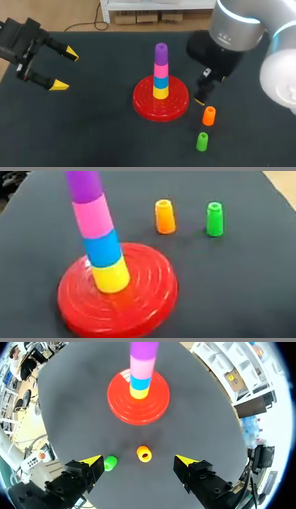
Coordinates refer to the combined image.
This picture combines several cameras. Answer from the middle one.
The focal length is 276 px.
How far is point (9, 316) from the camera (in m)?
0.37
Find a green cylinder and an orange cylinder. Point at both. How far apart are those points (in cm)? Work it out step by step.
Green cylinder: pixel (215, 217), depth: about 44.3 cm
Orange cylinder: pixel (164, 214), depth: about 46.6 cm
Gap in the image plane: about 8.3 cm
Depth gap = 46.6 - 44.3 = 2.3 cm
Distance = sqrt(gap in the image plane^2 + depth gap^2) = sqrt(8.3^2 + 2.3^2) = 8.6 cm
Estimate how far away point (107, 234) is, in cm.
31.6
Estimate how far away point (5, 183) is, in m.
2.42
